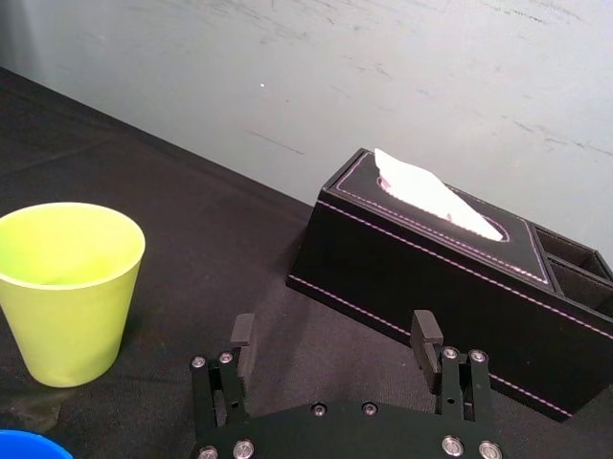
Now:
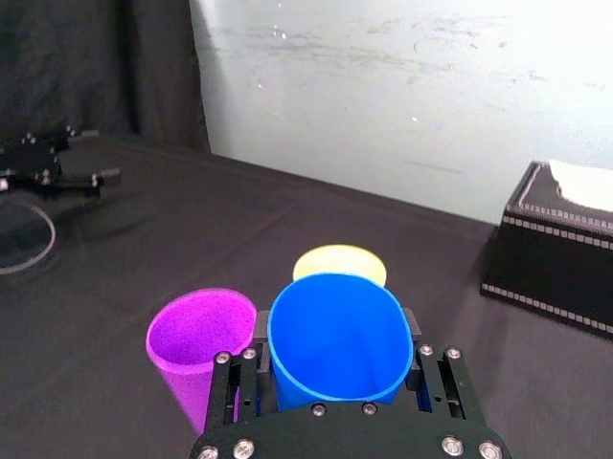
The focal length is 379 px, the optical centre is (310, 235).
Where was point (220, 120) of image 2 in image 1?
[19, 25]
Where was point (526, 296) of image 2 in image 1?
[330, 292]
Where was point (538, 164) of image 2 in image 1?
[366, 152]
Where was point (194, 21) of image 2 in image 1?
out of view
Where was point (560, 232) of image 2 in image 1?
[372, 223]
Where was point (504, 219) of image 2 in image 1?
[319, 200]
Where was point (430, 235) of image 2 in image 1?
[247, 211]
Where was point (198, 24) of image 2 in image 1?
out of view
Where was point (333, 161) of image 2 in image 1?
[167, 113]
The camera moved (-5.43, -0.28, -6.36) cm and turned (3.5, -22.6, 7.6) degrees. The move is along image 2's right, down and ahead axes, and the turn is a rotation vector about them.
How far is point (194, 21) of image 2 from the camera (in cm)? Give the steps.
Match in image 1: out of view, so can't triangulate
Estimated depth ≈ 95.1 cm
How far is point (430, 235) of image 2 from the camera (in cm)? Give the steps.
Match in image 1: (247, 211)
Lens distortion: small
Corrected for the turn = (247, 211) rotated by (-3.5, 22.6, -7.6) degrees = (397, 233)
Shift in x = 397 - 430 = -33 px
Pixels from centre = 397 - 310 = 87 px
Depth = (focal length · move right - pixels from centre · move ahead) / shift = (379 · (-5.43) - 87 · (-6.36)) / (-33) = (-2057.97 - (-553.32)) / (-33) = -1504.65 / (-33) = 45.6 cm
